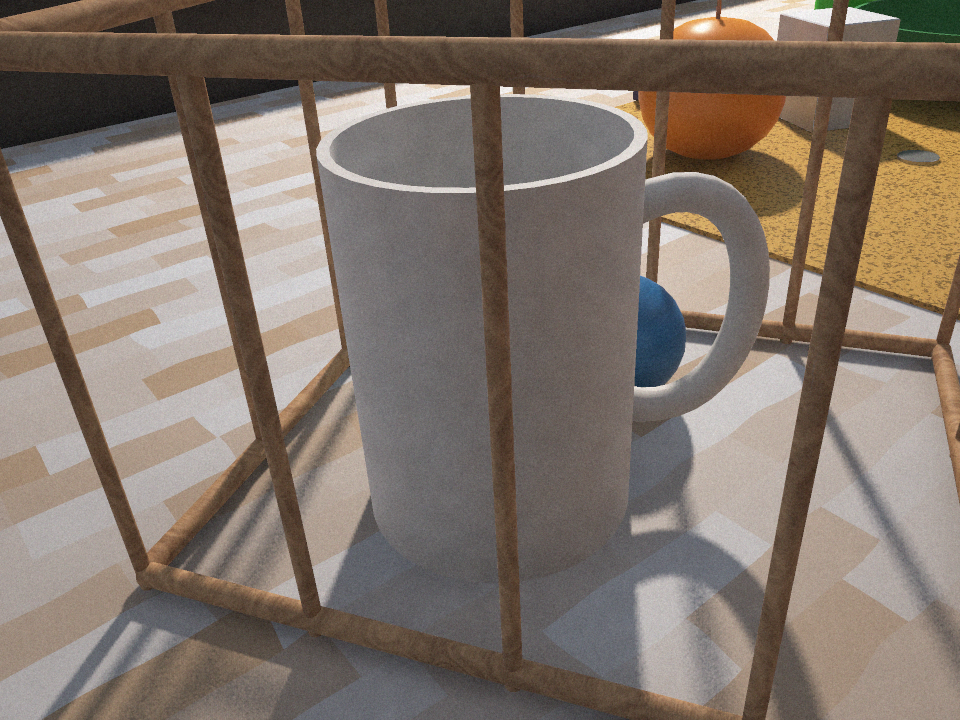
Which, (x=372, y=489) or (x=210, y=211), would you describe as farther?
(x=372, y=489)

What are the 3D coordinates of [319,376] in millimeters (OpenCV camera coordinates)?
(-57, 6, 292)

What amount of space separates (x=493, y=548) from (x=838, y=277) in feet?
0.40

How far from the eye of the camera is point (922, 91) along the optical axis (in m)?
0.10

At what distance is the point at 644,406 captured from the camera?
23.2cm

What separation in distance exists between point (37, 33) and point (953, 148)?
19.35 inches

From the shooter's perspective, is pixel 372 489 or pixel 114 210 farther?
pixel 114 210

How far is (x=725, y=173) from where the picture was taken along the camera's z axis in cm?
46.3

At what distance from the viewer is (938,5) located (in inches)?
24.99

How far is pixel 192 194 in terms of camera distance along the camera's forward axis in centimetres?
48.8

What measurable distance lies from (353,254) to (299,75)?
5.9 centimetres

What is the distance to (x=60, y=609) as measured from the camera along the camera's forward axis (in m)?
0.21

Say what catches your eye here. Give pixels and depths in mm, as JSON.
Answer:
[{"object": "coin", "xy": [918, 157], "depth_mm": 462}]

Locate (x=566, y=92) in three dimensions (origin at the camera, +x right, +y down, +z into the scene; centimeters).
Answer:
(6.8, -21.0, 64.7)

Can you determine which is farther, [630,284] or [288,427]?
[288,427]

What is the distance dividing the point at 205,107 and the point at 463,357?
7.3 cm

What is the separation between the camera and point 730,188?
203 mm

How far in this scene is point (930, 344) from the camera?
0.951 ft
